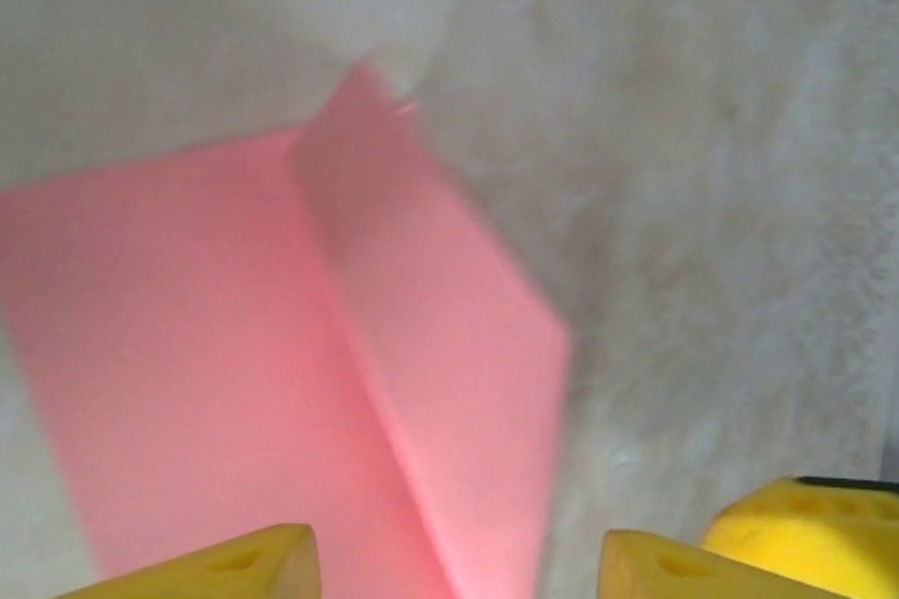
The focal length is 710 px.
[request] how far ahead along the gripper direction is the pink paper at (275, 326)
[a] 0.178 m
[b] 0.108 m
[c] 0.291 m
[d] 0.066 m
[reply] d
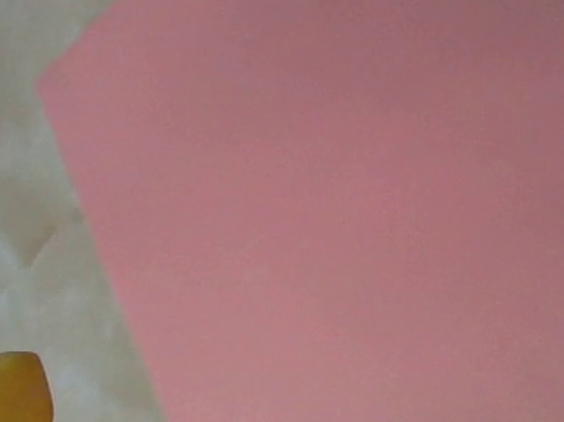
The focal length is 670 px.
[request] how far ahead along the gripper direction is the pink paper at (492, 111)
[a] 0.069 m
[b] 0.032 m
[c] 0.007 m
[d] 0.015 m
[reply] a
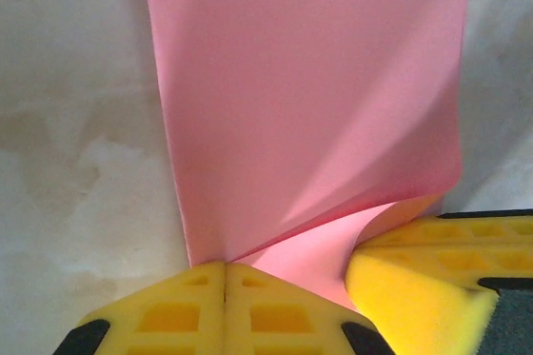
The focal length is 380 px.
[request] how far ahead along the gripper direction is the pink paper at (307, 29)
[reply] 0.018 m.
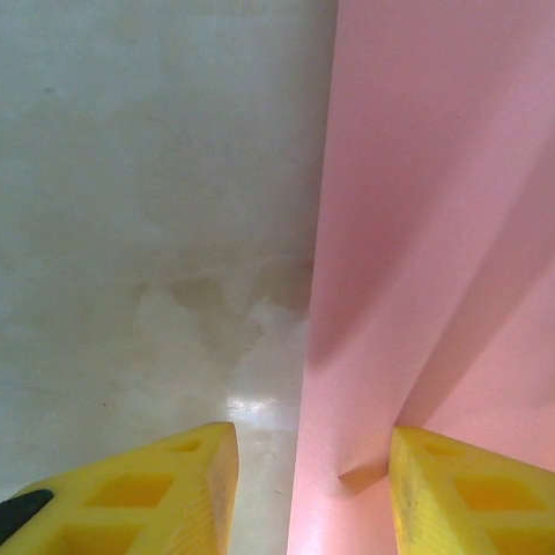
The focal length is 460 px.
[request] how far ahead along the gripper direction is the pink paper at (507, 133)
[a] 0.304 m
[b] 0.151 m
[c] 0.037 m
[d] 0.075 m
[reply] c
